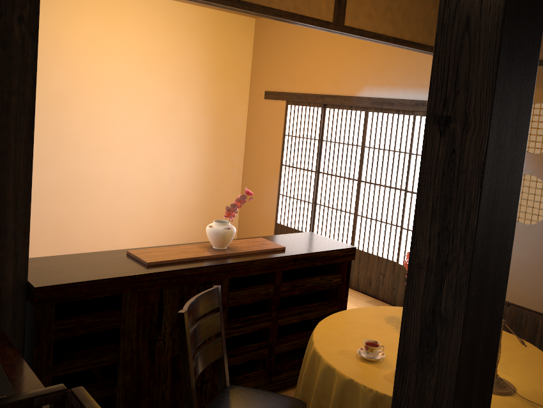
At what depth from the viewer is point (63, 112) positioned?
618 cm

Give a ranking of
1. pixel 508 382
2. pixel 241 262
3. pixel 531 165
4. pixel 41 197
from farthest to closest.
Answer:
pixel 41 197, pixel 531 165, pixel 241 262, pixel 508 382

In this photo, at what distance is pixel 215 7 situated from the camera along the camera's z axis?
6.96 metres

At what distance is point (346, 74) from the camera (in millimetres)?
6222

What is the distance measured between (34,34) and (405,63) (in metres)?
3.93

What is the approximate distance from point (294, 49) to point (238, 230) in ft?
8.57

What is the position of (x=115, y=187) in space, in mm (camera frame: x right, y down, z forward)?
(-1831, -203, 6729)

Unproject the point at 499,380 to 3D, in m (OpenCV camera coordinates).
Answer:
(1.07, 0.82, 2.68)

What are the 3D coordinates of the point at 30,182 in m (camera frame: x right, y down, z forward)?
(-1.13, -0.10, 2.68)

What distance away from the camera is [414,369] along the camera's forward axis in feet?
2.82

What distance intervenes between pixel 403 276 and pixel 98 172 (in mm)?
3593

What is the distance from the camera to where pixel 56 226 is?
252 inches

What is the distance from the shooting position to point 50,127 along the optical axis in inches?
241

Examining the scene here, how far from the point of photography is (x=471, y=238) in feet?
2.53

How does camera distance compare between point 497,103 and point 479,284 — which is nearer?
point 497,103

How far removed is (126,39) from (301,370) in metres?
4.65

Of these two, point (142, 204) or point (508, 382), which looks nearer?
point (508, 382)

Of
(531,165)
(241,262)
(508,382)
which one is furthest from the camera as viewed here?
(531,165)

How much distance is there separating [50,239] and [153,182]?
4.43 ft

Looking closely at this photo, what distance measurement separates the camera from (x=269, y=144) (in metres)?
7.34

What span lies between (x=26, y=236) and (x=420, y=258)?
233 centimetres

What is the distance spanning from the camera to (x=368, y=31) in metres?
3.87

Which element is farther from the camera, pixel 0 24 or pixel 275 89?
pixel 275 89
